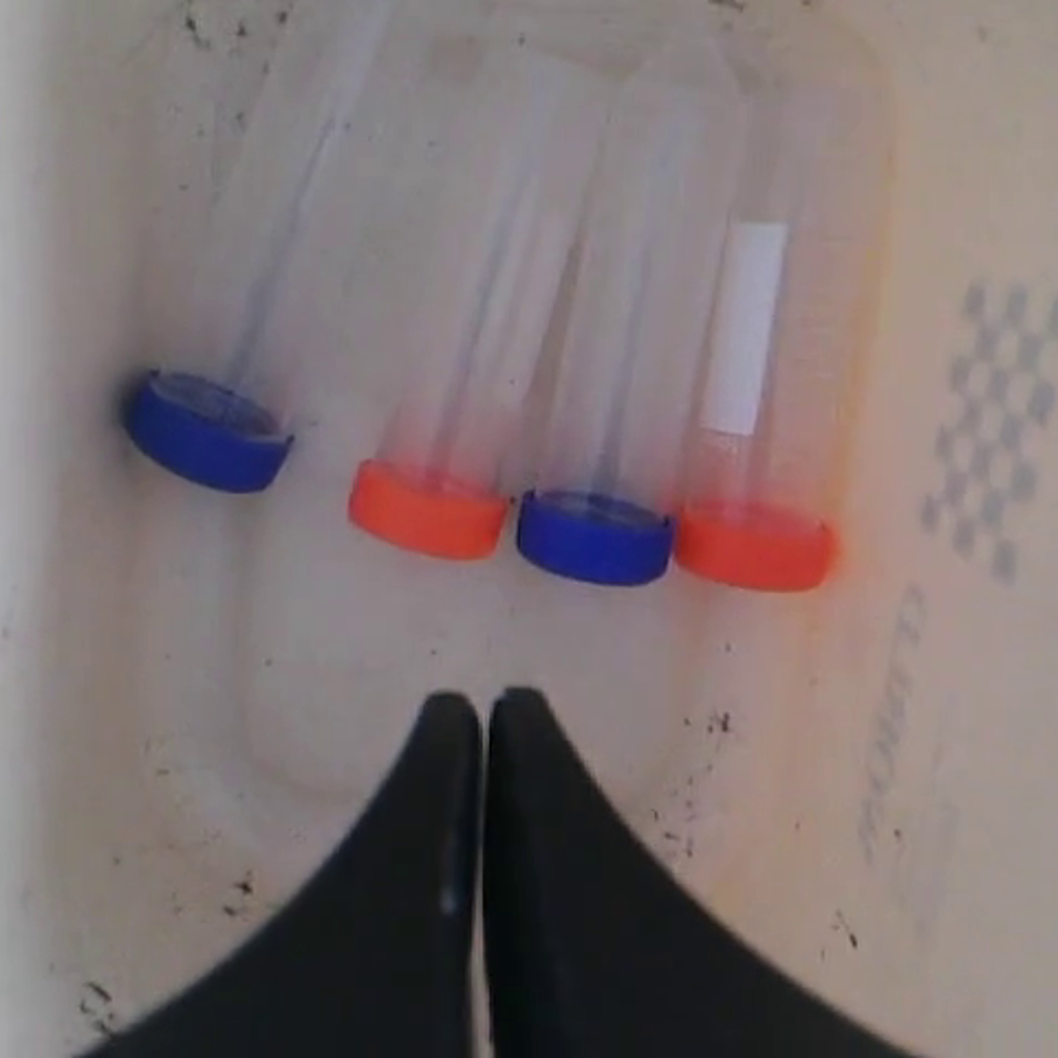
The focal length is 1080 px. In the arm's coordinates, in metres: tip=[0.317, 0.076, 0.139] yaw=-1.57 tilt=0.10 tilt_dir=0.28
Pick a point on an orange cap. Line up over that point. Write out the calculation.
Orange cap: pixel (444, 519)
Where the gripper would land: (498, 483)
Error right in the image: about -0.011 m
Error up in the image: about -0.004 m
Image right, in the arm's axes = (cos(yaw), sin(yaw)) = (cos(-1.57), sin(-1.57)) = (0.001, -1.000)
Image up, in the arm's axes = (-sin(yaw), cos(yaw)) = (1.000, 0.001)
Move = error right * image right + error up * image up = -0.011 * (0.001, -1.000) + (-0.004) * (1.000, 0.001) = (-0.004, 0.011) m
Target = tip + move = (0.317, 0.076) + (-0.004, 0.011) = (0.313, 0.087) m
Distance to move = sqrt((-0.004)^2 + 0.011^2) = 0.012 m
Lined up already (within 0.02 m)? 0.012 < 0.02, so yes
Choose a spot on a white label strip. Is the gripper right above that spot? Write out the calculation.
White label strip: pixel (743, 329)
Where the gripper would land: (498, 483)
Error right in the image: about 0.054 m
Error up in the image: about 0.034 m
Image right, in the arm's axes = (cos(yaw), sin(yaw)) = (cos(-1.57), sin(-1.57)) = (0.001, -1.000)
Image up, in the arm's axes = (-sin(yaw), cos(yaw)) = (1.000, 0.001)
Move = error right * image right + error up * image up = 0.054 * (0.001, -1.000) + 0.034 * (1.000, 0.001) = (0.034, -0.054) m
Target = tip + move = (0.317, 0.076) + (0.034, -0.054) = (0.351, 0.022) m
Distance to move = sqrt(0.034^2 + (-0.054)^2) = 0.064 m
Lined up (within 0.02 m)? 0.064 >= 0.02, so no
